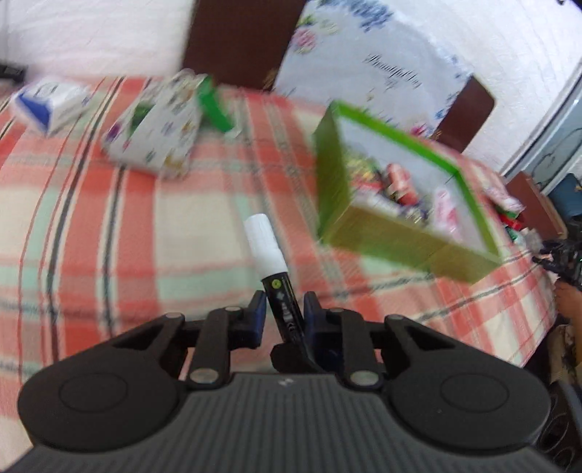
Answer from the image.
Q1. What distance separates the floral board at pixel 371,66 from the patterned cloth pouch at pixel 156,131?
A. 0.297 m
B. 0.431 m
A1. B. 0.431 m

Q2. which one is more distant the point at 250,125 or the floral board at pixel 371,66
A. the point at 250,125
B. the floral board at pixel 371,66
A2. B. the floral board at pixel 371,66

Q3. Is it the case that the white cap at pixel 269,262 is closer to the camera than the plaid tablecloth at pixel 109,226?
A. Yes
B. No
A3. A. Yes

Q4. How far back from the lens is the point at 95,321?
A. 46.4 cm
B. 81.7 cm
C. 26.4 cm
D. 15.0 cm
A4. D. 15.0 cm

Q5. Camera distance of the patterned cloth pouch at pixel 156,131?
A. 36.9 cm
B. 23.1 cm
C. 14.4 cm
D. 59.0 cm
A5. B. 23.1 cm

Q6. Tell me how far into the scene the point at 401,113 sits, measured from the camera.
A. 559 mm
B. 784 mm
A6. A. 559 mm

